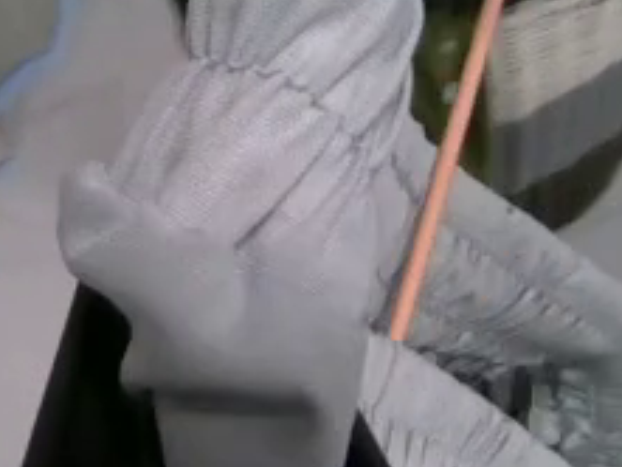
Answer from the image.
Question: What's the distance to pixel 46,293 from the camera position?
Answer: 1.28m

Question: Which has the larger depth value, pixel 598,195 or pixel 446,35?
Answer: pixel 598,195

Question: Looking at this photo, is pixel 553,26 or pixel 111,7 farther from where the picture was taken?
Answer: pixel 111,7

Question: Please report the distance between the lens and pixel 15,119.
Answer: 1.45m

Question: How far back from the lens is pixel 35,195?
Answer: 1.37m

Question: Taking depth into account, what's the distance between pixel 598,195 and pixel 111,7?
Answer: 0.83m

